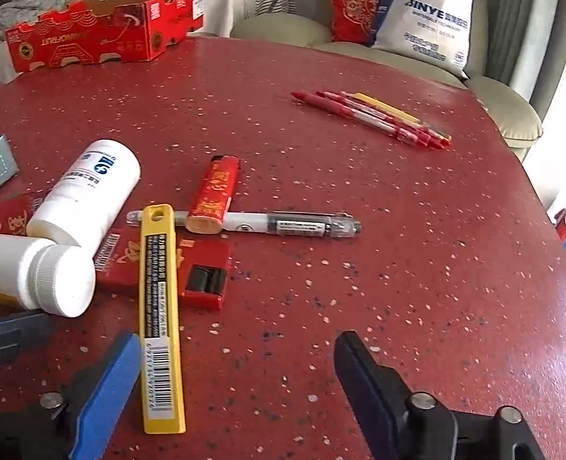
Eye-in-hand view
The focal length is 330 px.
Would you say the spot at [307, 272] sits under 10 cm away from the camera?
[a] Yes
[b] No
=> b
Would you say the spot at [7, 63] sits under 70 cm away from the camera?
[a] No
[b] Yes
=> a
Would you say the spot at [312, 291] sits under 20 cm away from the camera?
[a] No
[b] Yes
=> b
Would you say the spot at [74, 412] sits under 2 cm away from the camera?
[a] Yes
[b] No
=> b
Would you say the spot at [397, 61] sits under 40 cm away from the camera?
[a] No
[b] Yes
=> a
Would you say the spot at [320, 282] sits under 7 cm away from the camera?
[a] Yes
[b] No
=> b
